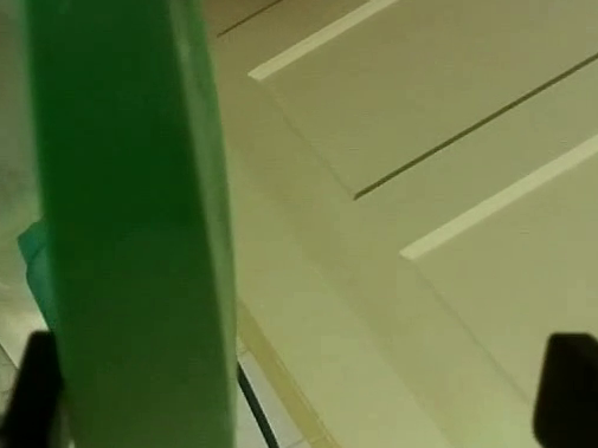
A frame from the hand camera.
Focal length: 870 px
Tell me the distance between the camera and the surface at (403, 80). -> 117.6 cm
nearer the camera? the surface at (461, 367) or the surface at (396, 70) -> The surface at (461, 367)
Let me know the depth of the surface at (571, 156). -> 107.6 cm
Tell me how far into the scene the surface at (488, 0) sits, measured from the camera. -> 123.2 cm
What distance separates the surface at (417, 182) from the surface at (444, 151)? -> 5.5 cm
